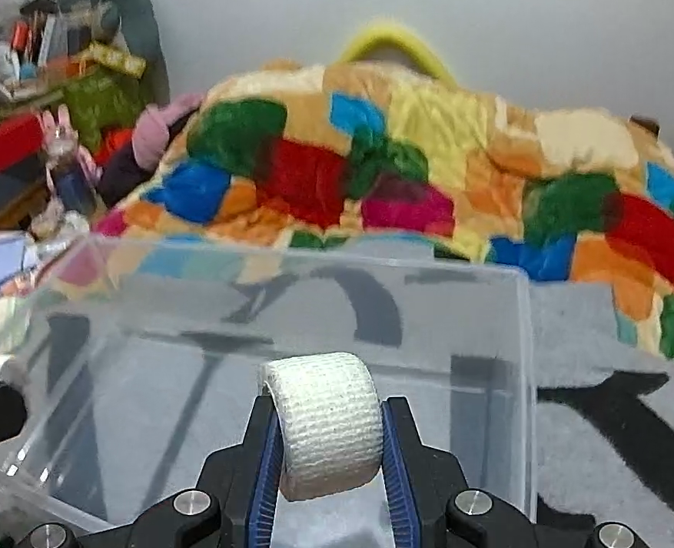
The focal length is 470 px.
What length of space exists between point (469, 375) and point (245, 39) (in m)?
1.672

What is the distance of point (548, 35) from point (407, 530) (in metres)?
1.663

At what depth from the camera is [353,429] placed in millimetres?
110

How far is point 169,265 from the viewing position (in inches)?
10.33

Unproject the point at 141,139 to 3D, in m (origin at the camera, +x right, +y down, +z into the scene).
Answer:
(-0.417, -0.293, 0.934)

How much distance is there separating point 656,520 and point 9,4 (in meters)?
2.338

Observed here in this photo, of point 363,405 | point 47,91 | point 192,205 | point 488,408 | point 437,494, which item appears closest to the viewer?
point 437,494

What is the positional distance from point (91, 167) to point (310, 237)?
0.755m

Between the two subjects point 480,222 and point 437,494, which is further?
point 480,222

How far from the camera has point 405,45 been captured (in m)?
1.468

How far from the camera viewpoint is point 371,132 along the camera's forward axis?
0.738m

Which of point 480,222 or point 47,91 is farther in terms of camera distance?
point 47,91

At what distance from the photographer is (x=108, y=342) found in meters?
0.290

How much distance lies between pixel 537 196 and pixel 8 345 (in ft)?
2.213

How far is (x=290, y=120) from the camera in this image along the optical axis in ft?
2.283

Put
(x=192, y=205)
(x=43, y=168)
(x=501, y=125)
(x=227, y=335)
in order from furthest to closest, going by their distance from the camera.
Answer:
(x=43, y=168), (x=501, y=125), (x=192, y=205), (x=227, y=335)

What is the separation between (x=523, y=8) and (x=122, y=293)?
153.6 cm

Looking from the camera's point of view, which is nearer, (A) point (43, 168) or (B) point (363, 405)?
(B) point (363, 405)

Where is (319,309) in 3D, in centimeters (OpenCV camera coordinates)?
(-1.0, 1.9, 25.6)

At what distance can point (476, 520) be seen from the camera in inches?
2.70

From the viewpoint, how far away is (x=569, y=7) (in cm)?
123.9

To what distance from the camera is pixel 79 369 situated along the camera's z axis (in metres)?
0.266

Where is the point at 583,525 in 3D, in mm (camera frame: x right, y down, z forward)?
(116, 115, 177)
